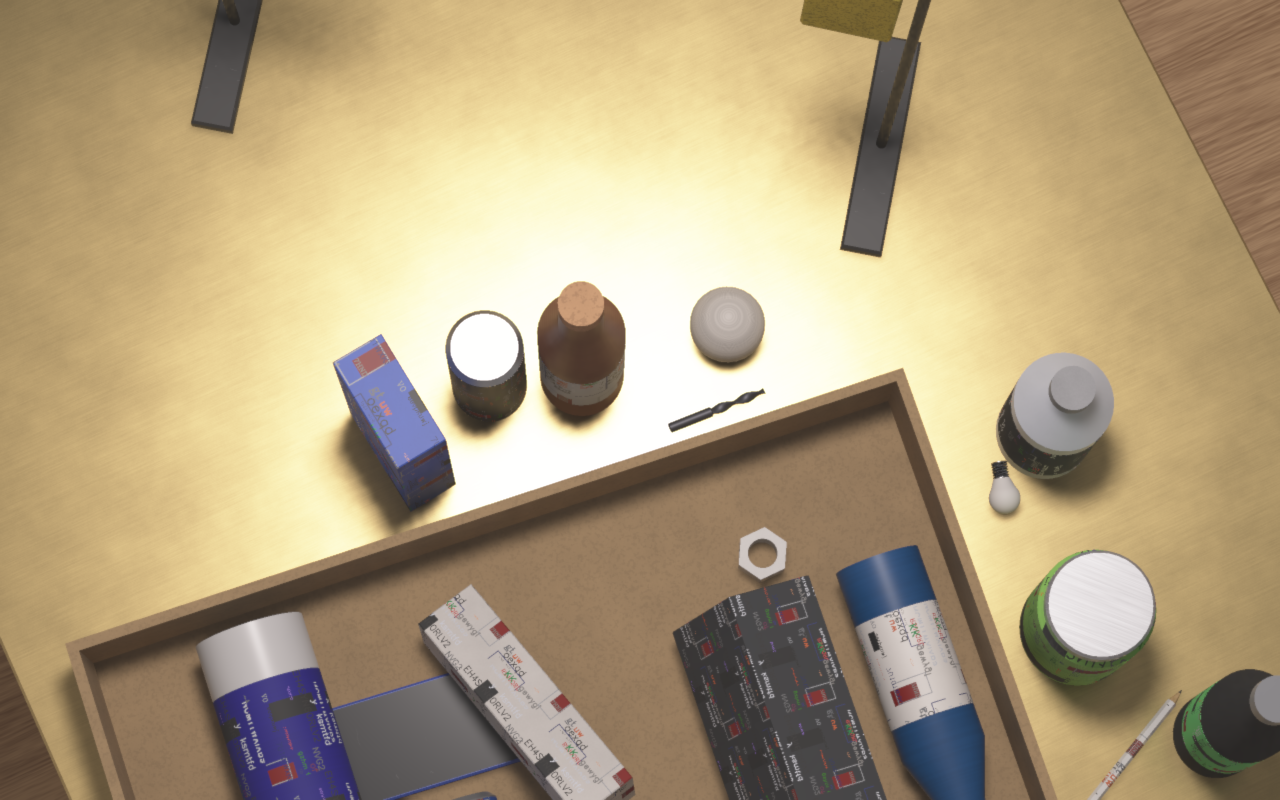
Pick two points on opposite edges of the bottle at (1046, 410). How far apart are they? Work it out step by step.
True span ≈ 6.6 cm
Edge pixels: (1013, 388), (1095, 443)
Span in the image = √((1095 − 1013)² + (443 − 388)²) = 99 px
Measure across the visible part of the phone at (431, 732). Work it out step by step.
True span ≈ 9.7 cm
Edge pixels: (349, 758), (484, 717)
Span in the image = √((484 − 349)² + (758 − 717)²) = 141 px
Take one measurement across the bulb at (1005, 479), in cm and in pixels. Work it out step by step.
True span ≈ 3.7 cm
Edge pixels: (1005, 461), (1005, 513)
Span in the image = 513 − 461 = 52 px
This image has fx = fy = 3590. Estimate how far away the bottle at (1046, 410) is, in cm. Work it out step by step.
Depth = focal length × true span ÷ span in the image = 3590 × 6.6 ÷ 99 = 239.3 cm
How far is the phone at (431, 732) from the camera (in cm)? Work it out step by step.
Depth = focal length × true span ÷ span in the image = 3590 × 9.7 ÷ 141 = 247.0 cm
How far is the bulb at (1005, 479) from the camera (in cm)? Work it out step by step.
Depth = focal length × true span ÷ span in the image = 3590 × 3.7 ÷ 52 = 255.4 cm
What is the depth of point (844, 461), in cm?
252.5
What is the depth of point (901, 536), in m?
2.515
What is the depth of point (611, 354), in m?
2.388
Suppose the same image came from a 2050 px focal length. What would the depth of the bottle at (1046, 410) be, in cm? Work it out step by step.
Depth = focal length × true span ÷ span in the image = 2050 × 6.6 ÷ 99 = 136.7 cm
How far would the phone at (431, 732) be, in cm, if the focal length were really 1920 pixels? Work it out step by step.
Depth = focal length × true span ÷ span in the image = 1920 × 9.7 ÷ 141 = 132.1 cm
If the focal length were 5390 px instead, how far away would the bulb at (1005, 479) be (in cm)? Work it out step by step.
Depth = focal length × true span ÷ span in the image = 5390 × 3.7 ÷ 52 = 383.5 cm
